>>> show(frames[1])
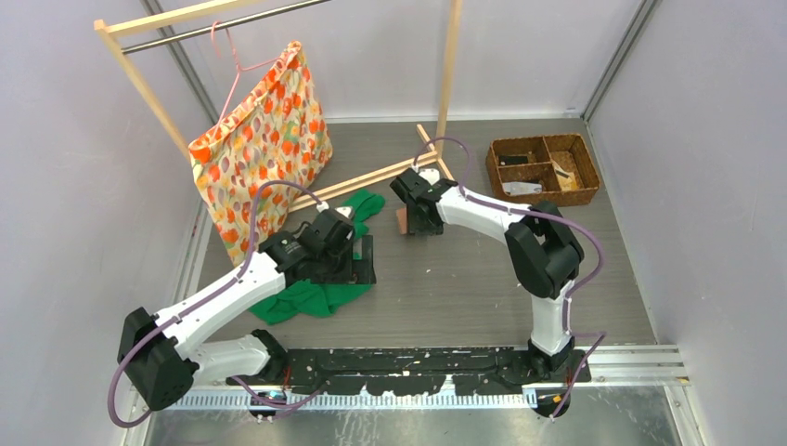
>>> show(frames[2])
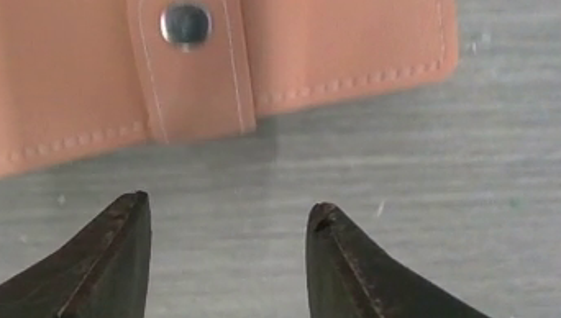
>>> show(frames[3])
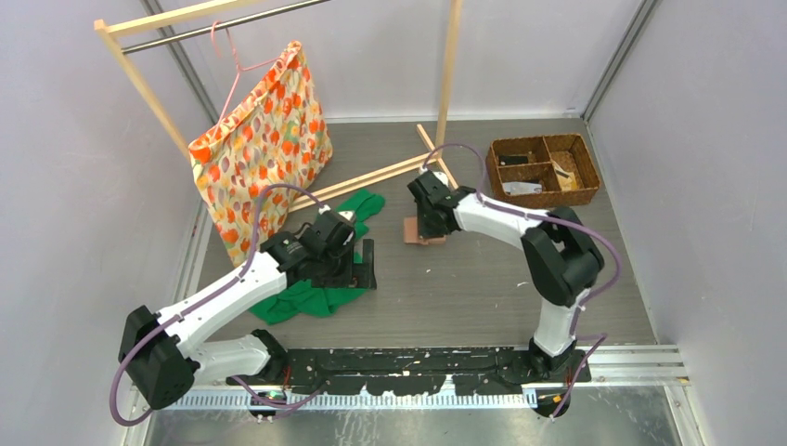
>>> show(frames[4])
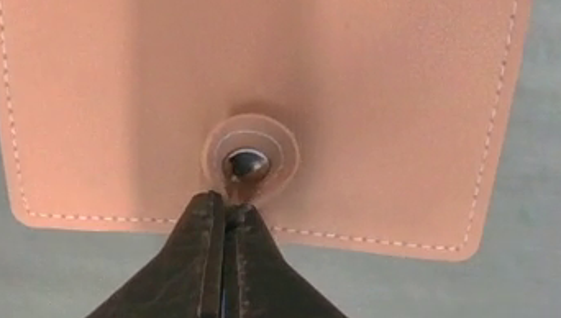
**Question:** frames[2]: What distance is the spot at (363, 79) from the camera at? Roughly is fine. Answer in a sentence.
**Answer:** The spot at (363, 79) is at a depth of 147 millimeters.

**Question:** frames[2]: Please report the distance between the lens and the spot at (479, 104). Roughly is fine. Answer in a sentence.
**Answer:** Measured from the camera, the spot at (479, 104) is 172 millimeters away.

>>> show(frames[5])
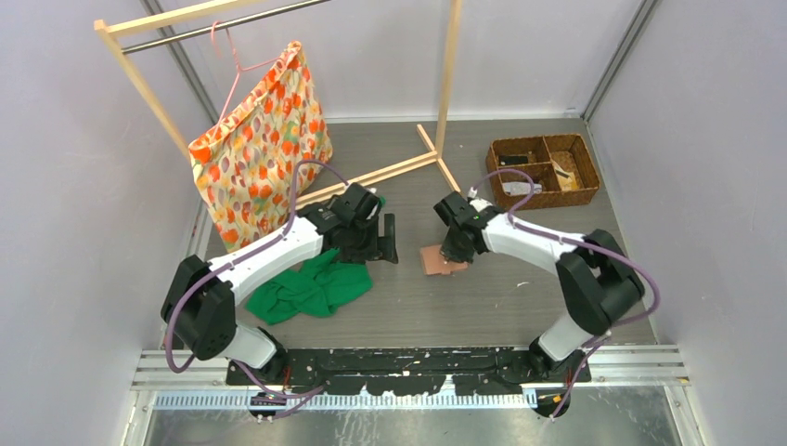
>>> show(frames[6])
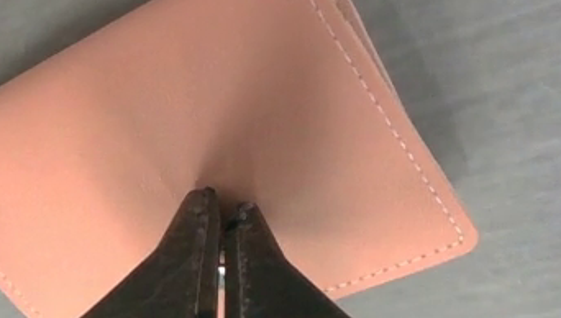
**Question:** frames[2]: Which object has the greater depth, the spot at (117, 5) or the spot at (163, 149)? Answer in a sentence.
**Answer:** Seen from the camera, of the spot at (117, 5) and the spot at (163, 149) the further one is the spot at (163, 149).

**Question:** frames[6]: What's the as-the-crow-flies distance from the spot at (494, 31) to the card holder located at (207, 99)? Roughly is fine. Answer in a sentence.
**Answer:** Between the spot at (494, 31) and the card holder located at (207, 99), the distance is 59 millimeters.

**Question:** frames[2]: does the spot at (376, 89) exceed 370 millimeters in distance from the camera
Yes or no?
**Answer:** No

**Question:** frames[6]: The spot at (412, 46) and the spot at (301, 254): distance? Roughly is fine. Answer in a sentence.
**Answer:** The straight-line distance between the spot at (412, 46) and the spot at (301, 254) is 49 millimeters.

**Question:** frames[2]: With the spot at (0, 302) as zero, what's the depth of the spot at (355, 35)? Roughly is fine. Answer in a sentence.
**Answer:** The additional distance from the camera to the spot at (355, 35), beyond the spot at (0, 302), is 54 millimeters.

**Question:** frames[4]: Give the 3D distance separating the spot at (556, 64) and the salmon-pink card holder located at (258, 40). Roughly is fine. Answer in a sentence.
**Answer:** The spot at (556, 64) and the salmon-pink card holder located at (258, 40) sit about 68 millimeters from each other.

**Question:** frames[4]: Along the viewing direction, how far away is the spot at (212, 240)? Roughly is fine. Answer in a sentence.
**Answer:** Seen from the camera, the spot at (212, 240) lies at a depth of 116 millimeters.

